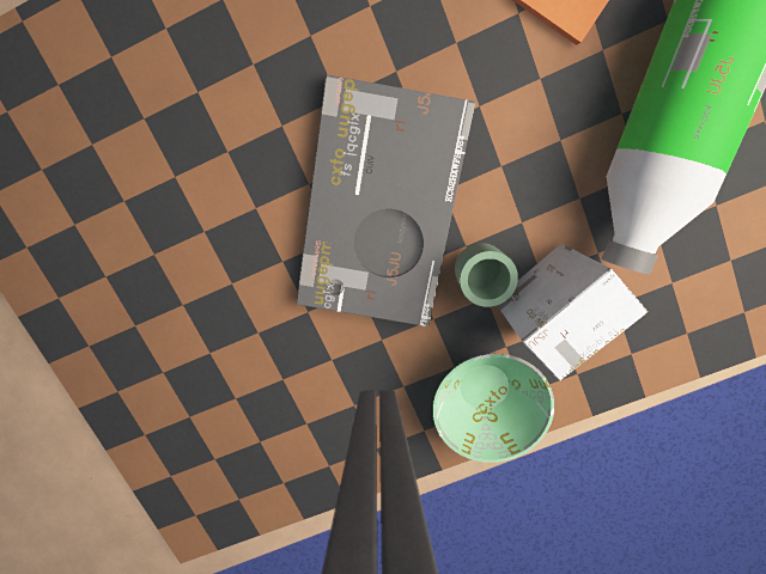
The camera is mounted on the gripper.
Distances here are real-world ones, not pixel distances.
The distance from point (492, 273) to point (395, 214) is 81 millimetres.
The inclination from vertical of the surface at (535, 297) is 0°.
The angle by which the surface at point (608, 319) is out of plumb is 90°.
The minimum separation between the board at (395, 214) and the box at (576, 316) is 44 millimetres.
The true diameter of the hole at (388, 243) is 48 millimetres.
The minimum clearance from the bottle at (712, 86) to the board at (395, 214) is 90 millimetres.
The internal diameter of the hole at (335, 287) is 11 millimetres.
